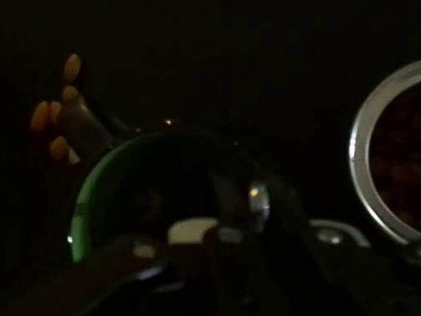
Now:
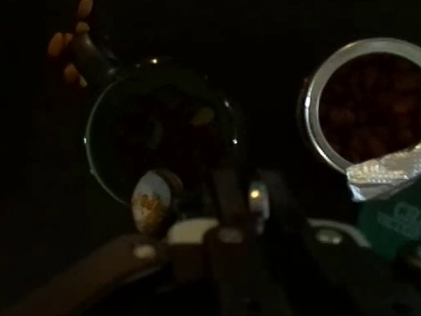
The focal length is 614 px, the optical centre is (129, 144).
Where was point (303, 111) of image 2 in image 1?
[350, 164]
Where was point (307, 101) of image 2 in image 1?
[352, 148]
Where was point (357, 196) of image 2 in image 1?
out of view
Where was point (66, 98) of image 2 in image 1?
[55, 178]
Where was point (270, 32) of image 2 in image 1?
[302, 75]
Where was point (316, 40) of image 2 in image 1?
[364, 79]
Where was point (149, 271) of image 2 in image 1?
on the gripper
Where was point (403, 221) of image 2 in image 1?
out of view
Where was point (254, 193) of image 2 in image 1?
on the gripper
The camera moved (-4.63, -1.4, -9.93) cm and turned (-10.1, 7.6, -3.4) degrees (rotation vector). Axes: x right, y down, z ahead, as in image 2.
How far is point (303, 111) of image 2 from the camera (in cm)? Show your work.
Same point in image 1: (350, 164)
Lens distortion: small
Without the rotation = (350, 164) rotated by (10.1, -7.6, 3.4) degrees = (265, 67)
Disparity in y = 67 - 111 = -44 px
Pixels from centre = 67 - 144 = -77 px
Depth = (focal length * move down - pixels from centre * move ahead) / disparity = (614 * (-1.4) - (-77) * (-9.93)) / (-44) = (-859.6 - 764.61) / (-44) = -1624.21 / (-44) = 36.9 cm
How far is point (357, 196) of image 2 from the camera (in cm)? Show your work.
Same point in image 1: out of view, so can't triangulate
Depth by eye: about 37.0 cm
